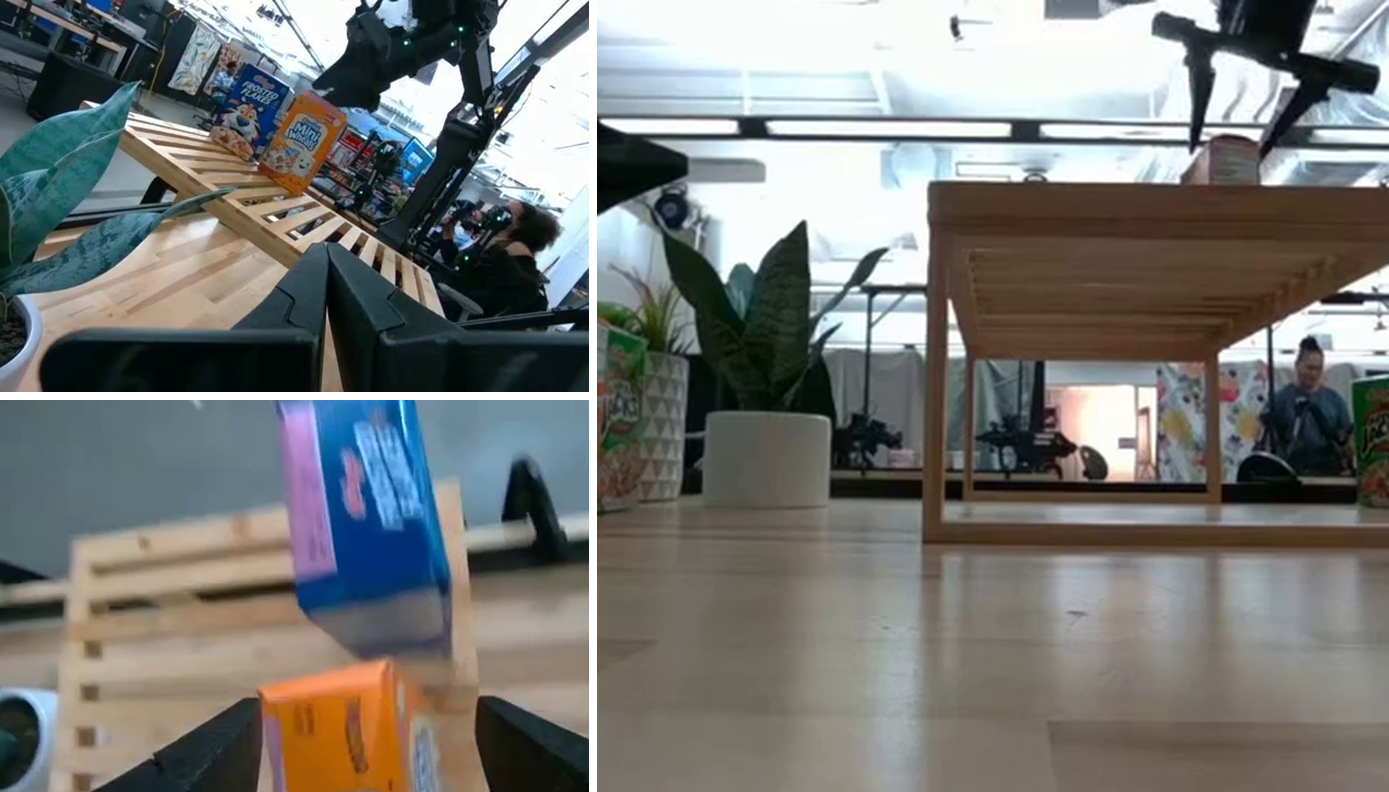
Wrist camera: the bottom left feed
how far is the hand from the orange cereal box at (356, 765) at the finger tips
Answer:
0.5 in.
